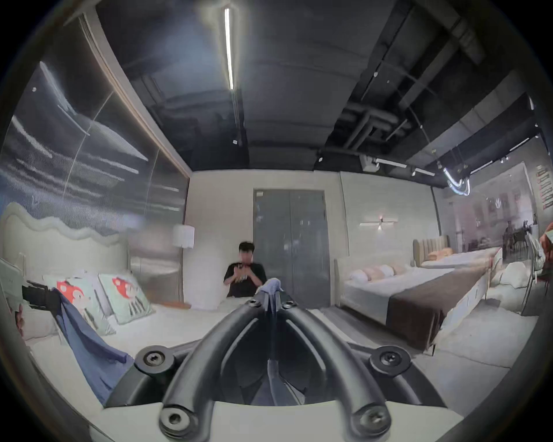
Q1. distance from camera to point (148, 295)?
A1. ~5.2 feet

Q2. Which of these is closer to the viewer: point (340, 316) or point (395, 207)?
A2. point (340, 316)

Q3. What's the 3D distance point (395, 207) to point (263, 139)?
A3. ~11.3 feet

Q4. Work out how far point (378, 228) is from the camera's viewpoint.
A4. ~10.6 feet

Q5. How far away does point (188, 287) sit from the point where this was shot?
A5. ~8.5 feet

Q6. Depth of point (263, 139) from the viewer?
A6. ~8.0 feet

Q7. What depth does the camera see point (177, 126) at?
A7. ~9.6 feet

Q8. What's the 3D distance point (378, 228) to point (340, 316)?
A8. ~6.8 feet

